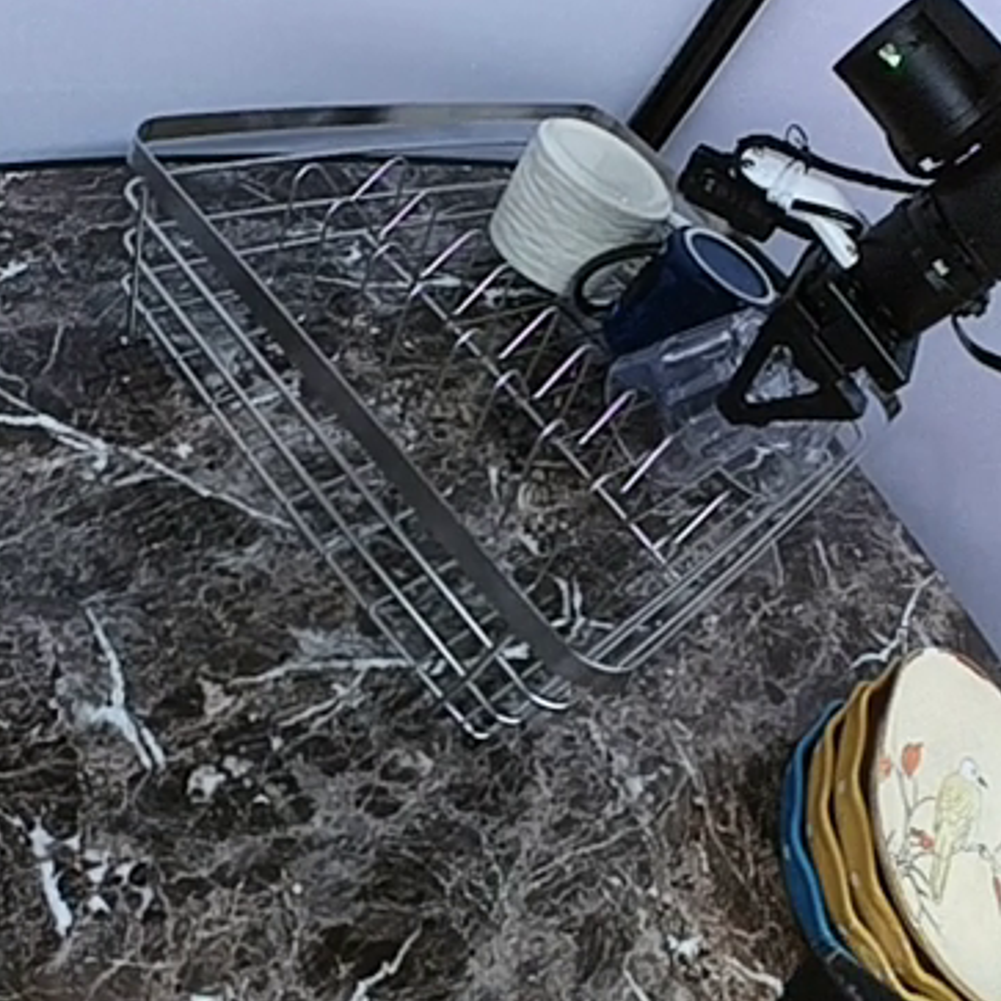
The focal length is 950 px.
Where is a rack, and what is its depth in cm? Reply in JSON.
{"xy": [508, 508], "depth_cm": 49.8}
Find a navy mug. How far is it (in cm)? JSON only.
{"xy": [690, 282], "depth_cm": 53.2}
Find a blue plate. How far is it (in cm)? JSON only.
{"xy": [795, 847], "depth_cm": 40.8}
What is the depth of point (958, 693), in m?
0.451
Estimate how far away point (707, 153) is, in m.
0.414
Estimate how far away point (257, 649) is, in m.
0.385
